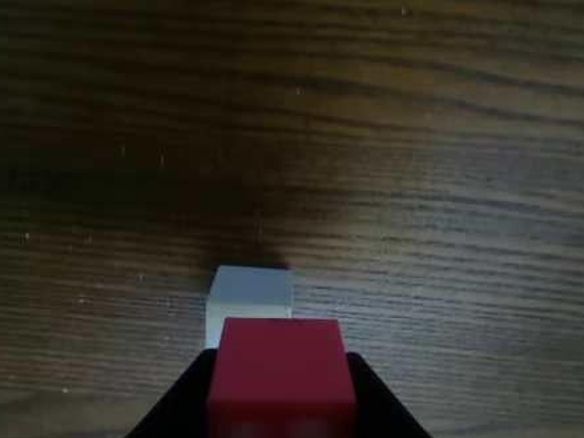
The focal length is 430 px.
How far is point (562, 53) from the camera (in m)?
0.132
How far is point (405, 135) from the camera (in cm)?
13.9
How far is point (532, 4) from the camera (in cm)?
12.8
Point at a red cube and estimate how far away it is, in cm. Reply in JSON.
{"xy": [280, 394], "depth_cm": 7.7}
